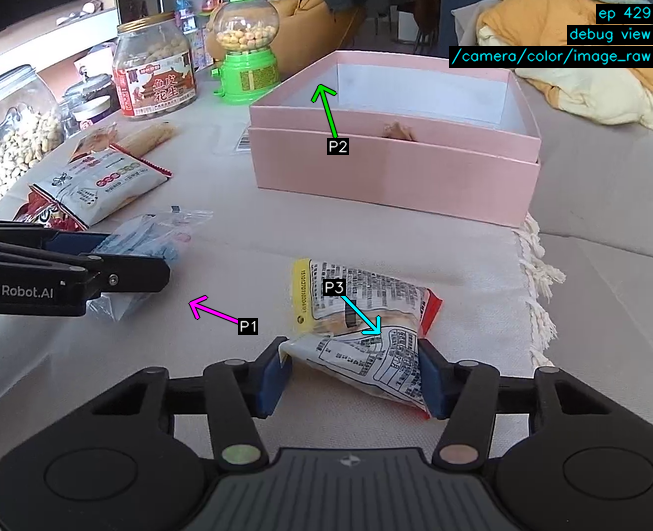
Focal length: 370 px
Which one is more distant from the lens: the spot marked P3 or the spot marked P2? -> the spot marked P2
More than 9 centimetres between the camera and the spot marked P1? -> yes
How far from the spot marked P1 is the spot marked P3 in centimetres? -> 11.3 centimetres
